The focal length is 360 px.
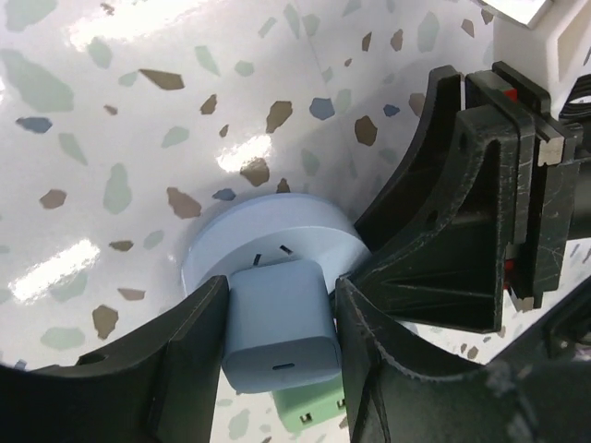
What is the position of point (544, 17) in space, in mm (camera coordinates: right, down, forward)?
(77, -66, 113)

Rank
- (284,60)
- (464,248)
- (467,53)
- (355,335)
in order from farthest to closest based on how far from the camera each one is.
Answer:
1. (467,53)
2. (284,60)
3. (464,248)
4. (355,335)

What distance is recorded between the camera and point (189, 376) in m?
0.09

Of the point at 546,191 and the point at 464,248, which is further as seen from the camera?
the point at 464,248

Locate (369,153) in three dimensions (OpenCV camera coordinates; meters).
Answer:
(0.042, -0.043, 0.219)

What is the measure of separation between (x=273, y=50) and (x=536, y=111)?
0.381ft

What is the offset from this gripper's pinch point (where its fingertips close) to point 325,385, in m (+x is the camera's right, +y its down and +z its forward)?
(0.019, 0.047, 0.012)

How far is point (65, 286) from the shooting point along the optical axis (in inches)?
6.72

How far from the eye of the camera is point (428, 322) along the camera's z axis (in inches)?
6.84

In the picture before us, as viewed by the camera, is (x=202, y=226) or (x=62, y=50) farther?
(x=202, y=226)

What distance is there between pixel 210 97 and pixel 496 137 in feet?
0.40

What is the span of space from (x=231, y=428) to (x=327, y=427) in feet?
0.30

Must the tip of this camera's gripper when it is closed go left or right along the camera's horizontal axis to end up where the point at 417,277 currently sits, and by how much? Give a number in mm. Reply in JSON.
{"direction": "right", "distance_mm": 62}

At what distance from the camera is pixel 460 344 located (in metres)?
0.35

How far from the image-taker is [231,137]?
0.588ft

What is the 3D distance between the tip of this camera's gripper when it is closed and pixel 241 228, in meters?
0.03

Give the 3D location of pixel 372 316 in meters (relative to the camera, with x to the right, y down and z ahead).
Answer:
(0.020, 0.025, 0.099)

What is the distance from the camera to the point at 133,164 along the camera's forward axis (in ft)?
0.54

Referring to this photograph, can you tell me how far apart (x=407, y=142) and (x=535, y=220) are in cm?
10.9

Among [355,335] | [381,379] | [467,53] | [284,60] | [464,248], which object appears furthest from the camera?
[467,53]

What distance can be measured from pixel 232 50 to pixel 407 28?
0.334 feet

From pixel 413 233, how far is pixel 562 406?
0.12 meters

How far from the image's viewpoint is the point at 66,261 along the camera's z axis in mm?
167

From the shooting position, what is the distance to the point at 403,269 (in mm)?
164

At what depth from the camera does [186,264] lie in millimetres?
180

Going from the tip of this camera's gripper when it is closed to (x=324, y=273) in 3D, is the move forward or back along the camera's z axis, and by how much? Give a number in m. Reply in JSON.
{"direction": "forward", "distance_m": 0.025}
